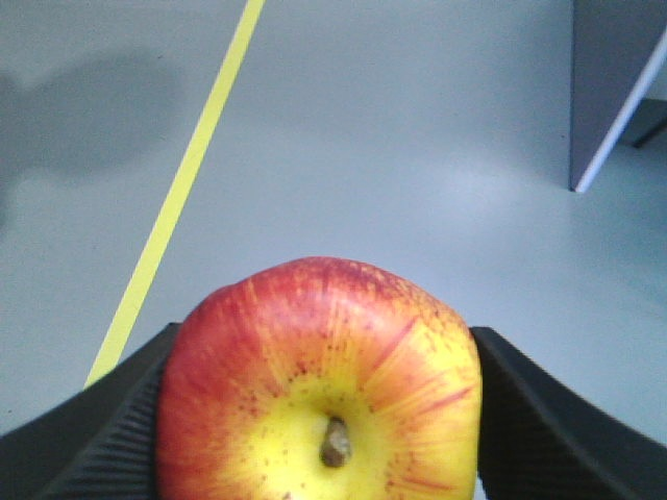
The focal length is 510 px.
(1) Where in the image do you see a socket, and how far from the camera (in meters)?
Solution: no socket visible
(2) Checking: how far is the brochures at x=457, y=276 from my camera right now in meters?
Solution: no brochures in view
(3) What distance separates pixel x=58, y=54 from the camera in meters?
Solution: 1.7 meters
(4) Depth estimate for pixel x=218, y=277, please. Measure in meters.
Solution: 1.3 meters
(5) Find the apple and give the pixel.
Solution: x=324, y=386
